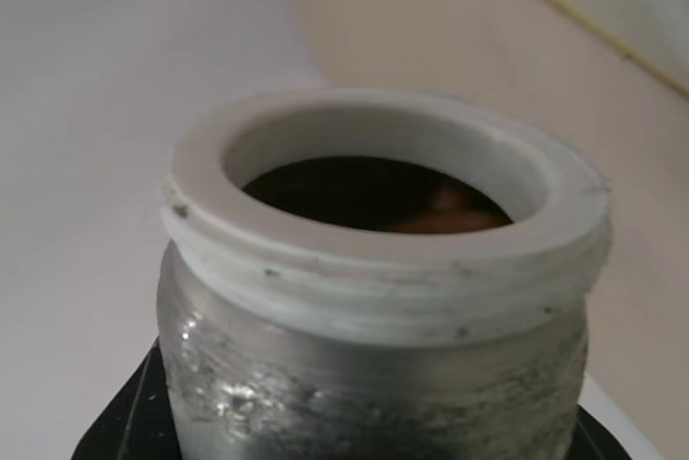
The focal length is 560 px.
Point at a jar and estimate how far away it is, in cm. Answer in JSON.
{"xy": [340, 391], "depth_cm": 5.2}
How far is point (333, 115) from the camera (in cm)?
6.4
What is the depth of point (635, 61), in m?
0.184
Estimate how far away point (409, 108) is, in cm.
6.2
